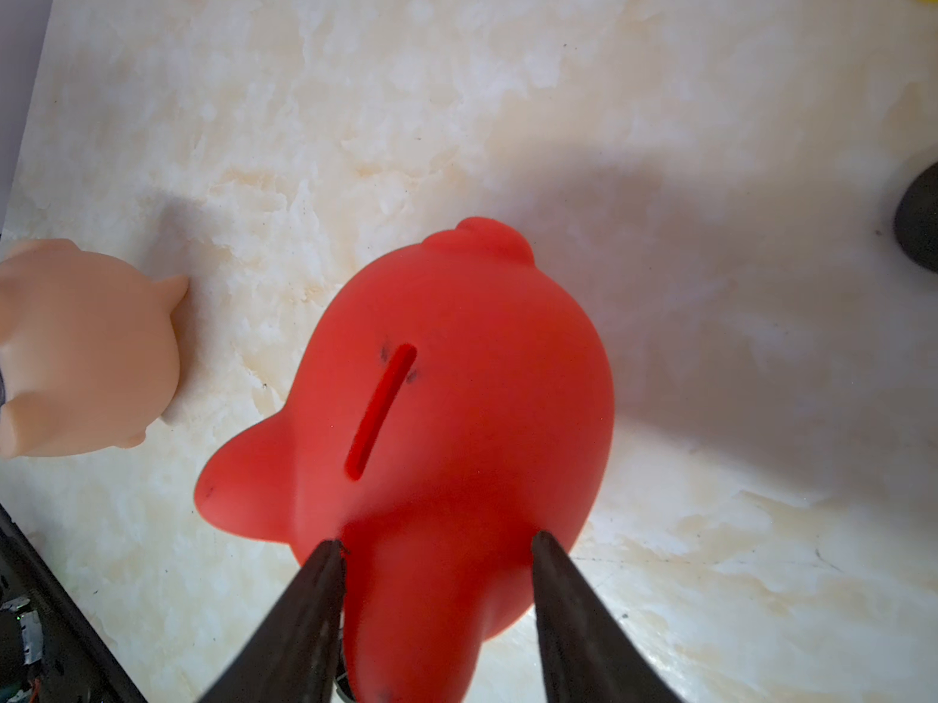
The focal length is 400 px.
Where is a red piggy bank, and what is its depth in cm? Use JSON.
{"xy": [432, 448], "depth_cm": 9.0}
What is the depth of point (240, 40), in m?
0.28
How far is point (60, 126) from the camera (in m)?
0.39
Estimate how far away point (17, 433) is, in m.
0.19
